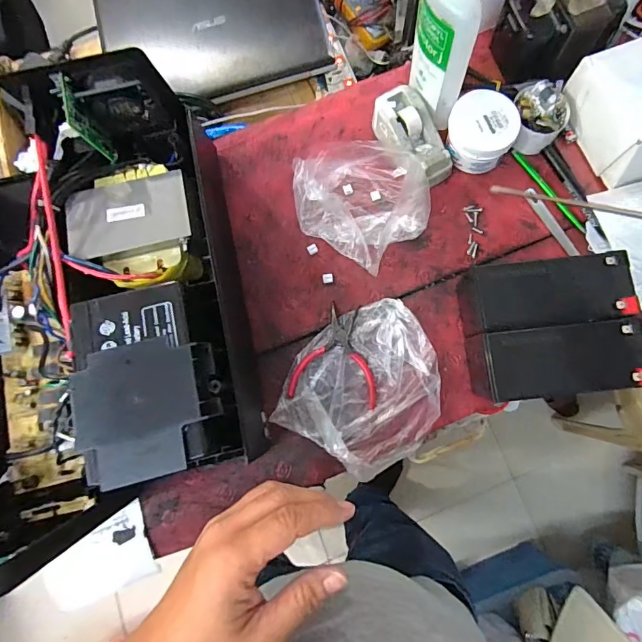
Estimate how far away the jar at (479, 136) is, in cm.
50.9
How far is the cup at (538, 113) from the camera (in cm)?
50.5
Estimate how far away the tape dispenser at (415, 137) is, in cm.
51.5
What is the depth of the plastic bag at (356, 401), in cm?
46.6
